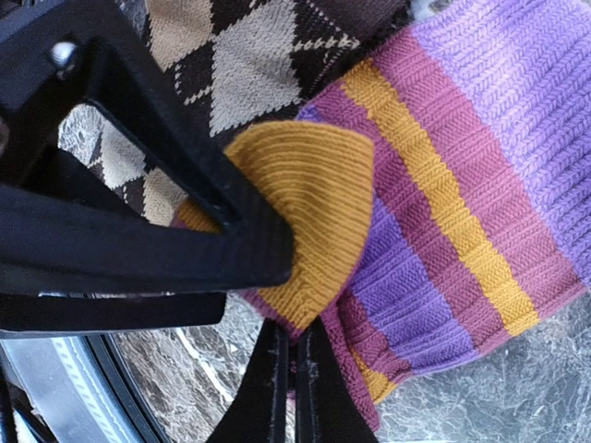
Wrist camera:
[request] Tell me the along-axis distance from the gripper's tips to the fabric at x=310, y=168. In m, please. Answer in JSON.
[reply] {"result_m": 0.013}
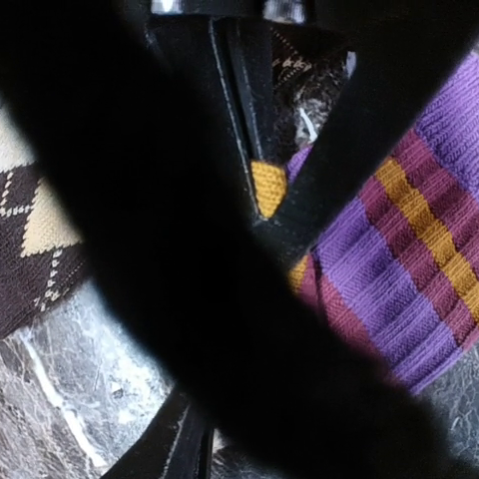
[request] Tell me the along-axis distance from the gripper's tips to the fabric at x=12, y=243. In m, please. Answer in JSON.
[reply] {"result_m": 0.025}
